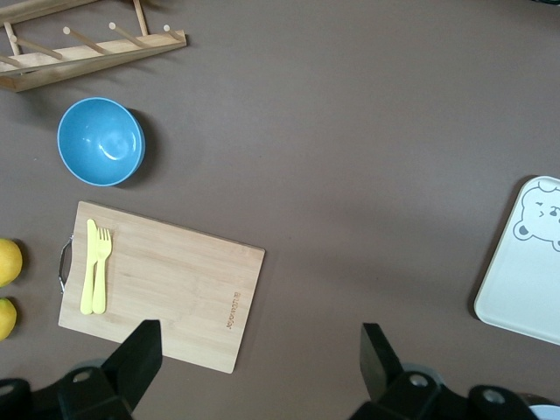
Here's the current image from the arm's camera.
camera range to the board located at [162, 296] (cm): 59
the spot at pixel [130, 256] distance from lens (cm): 59
the spot at pixel [213, 322] ↔ the board located at [162, 296] distance (cm): 10
the spot at pixel [94, 97] camera depth (cm): 56
sensor-to-spot at pixel [404, 198] distance (cm): 57
distance from camera to the spot at pixel [213, 322] (cm): 60
